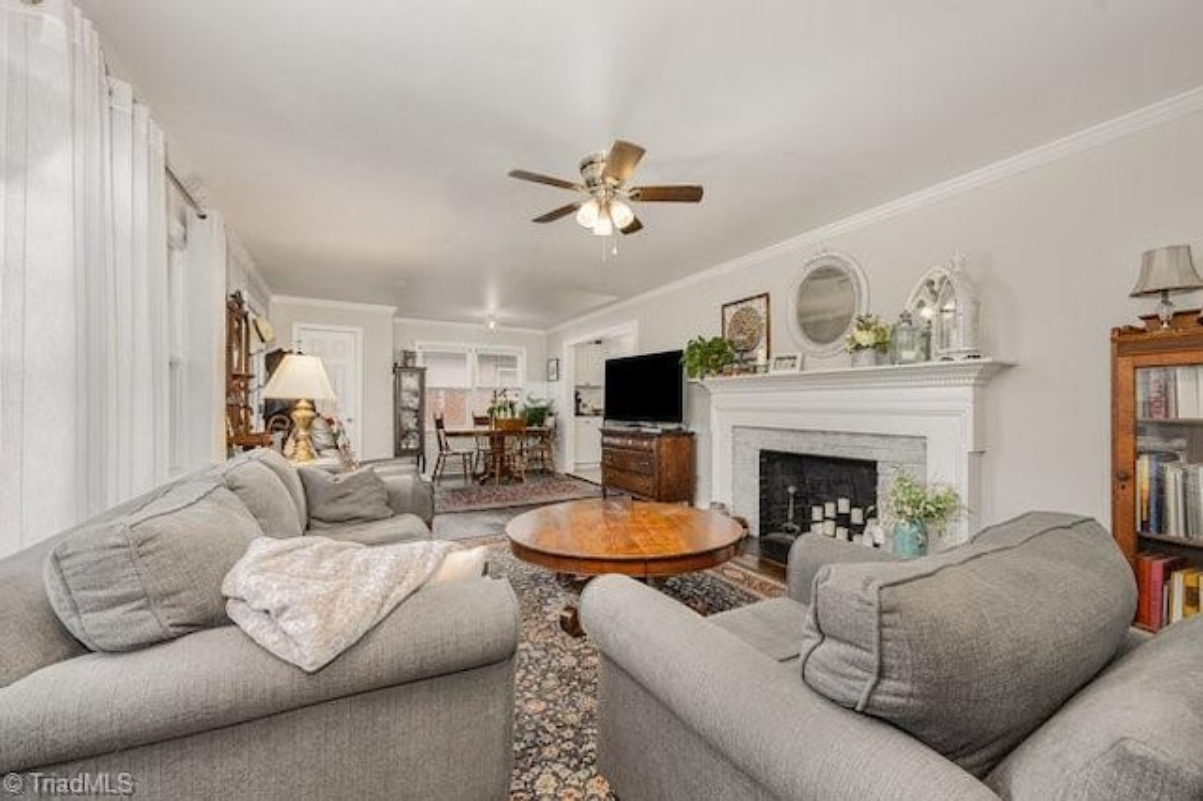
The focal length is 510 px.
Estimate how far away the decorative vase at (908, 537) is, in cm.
281.4
